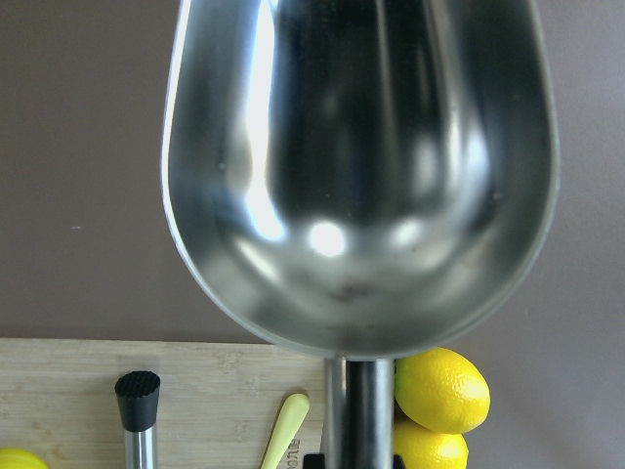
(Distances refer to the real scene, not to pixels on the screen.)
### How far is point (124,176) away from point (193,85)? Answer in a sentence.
The actual distance between point (124,176) and point (193,85) is close to 22 centimeters.

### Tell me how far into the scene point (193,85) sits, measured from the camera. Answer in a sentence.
The z-distance from the camera to point (193,85) is 12 centimeters.

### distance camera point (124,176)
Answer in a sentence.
Relative to the camera, point (124,176) sits at a depth of 32 centimeters.

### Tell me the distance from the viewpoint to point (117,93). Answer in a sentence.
Point (117,93) has a depth from the camera of 30 centimeters.

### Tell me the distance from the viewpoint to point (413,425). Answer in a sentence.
Measured from the camera, point (413,425) is 37 centimeters away.

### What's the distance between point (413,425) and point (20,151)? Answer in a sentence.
The distance from point (413,425) to point (20,151) is 36 centimeters.

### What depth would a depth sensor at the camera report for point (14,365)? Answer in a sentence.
In camera coordinates, point (14,365) has a depth of 34 centimeters.

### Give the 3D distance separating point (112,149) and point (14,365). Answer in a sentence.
As the crow flies, point (112,149) to point (14,365) is 18 centimeters.

